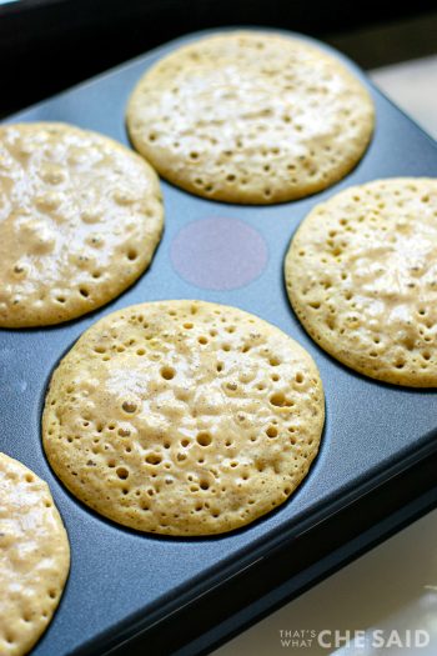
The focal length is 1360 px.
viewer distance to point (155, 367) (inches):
18.6
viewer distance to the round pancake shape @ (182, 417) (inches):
18.1
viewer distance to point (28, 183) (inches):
20.6
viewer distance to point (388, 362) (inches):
18.7
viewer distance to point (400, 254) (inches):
19.7
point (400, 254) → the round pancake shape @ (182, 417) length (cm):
10.7
